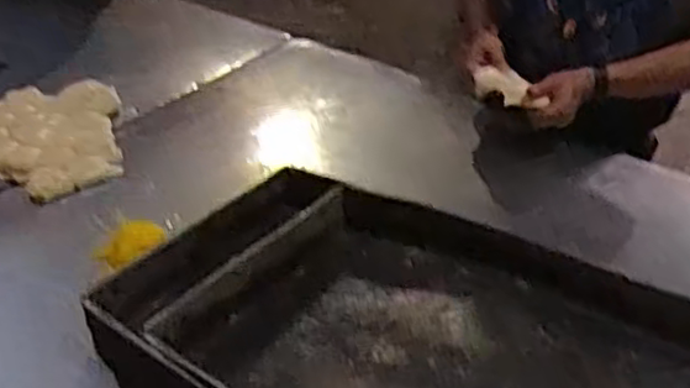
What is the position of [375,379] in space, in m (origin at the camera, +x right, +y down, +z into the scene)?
(0.030, 0.183, 0.814)

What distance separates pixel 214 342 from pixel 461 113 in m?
0.579

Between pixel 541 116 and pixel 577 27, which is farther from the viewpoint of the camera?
pixel 577 27

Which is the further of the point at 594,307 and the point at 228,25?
the point at 228,25

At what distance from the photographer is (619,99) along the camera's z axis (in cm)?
122.5

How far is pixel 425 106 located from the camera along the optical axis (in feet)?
4.265

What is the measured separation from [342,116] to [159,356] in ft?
2.071

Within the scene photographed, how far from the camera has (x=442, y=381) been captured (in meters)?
0.802

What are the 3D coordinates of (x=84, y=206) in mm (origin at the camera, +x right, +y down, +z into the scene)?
(-320, 16, 1017)

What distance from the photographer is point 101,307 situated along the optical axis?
0.815 m

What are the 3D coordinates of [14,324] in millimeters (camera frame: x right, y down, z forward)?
(-347, 137, 866)

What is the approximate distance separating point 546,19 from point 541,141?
22.1 cm

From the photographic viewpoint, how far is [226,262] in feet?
2.843

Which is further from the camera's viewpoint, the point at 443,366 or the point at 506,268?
the point at 506,268

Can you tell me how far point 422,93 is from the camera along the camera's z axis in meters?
1.355

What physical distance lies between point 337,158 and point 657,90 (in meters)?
0.482

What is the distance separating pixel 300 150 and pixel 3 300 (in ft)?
1.663

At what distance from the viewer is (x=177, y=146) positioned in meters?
1.200

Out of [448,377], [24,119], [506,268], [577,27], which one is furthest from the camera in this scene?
[577,27]

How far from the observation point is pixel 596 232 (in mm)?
1122

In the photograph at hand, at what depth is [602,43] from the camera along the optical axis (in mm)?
1337

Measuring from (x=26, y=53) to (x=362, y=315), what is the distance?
109.0 cm

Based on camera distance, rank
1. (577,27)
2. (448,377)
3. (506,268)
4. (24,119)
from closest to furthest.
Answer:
1. (448,377)
2. (506,268)
3. (24,119)
4. (577,27)
